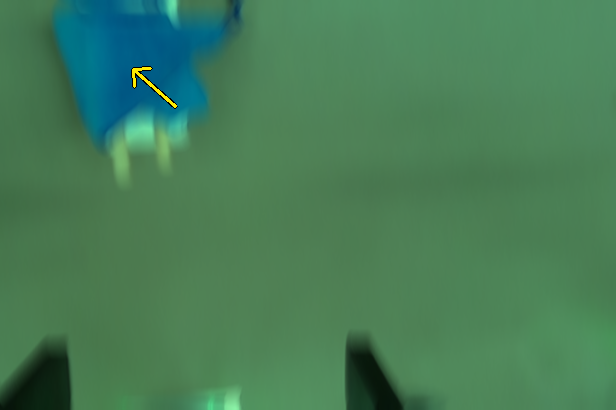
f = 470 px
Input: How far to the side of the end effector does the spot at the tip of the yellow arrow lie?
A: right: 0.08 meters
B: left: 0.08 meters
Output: B
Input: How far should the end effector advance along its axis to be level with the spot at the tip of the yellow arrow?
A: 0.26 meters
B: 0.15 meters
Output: A
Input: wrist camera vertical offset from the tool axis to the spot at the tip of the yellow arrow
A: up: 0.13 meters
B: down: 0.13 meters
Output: A
